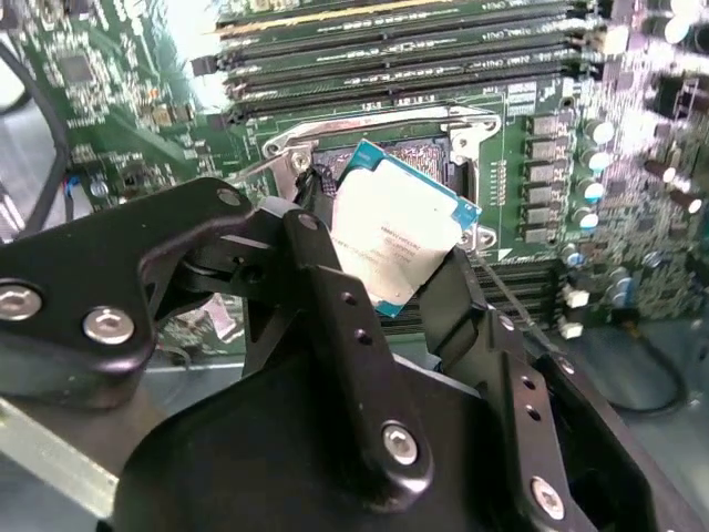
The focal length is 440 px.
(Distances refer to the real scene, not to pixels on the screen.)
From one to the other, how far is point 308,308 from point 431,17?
0.442 feet

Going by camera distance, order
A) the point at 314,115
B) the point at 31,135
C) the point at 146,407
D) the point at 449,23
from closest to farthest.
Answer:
the point at 146,407, the point at 449,23, the point at 314,115, the point at 31,135

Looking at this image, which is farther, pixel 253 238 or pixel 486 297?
pixel 486 297

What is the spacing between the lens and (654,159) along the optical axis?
0.192 metres

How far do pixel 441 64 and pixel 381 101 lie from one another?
0.090 ft

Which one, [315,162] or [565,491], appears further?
[315,162]

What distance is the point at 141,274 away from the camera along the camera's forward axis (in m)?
0.072

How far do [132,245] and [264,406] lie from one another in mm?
36

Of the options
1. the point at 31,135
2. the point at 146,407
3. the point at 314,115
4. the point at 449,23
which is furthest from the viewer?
the point at 31,135

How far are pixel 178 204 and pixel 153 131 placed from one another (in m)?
0.125

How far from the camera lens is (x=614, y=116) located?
0.184 m

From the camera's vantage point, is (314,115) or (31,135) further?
(31,135)

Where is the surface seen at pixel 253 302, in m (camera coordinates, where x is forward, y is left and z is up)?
(0.110, 0.025, -0.010)

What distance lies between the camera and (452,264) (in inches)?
5.74

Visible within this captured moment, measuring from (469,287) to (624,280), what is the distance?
0.132 meters

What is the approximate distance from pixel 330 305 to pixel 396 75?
12.8 centimetres

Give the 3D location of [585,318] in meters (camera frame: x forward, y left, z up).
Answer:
(0.241, -0.128, -0.031)

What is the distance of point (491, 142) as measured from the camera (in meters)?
0.191

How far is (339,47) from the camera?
0.559 feet

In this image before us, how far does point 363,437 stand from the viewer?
60 millimetres

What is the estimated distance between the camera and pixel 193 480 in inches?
2.04

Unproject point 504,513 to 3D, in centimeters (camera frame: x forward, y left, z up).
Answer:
(6.4, -2.2, -3.7)

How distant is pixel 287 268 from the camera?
3.92 inches
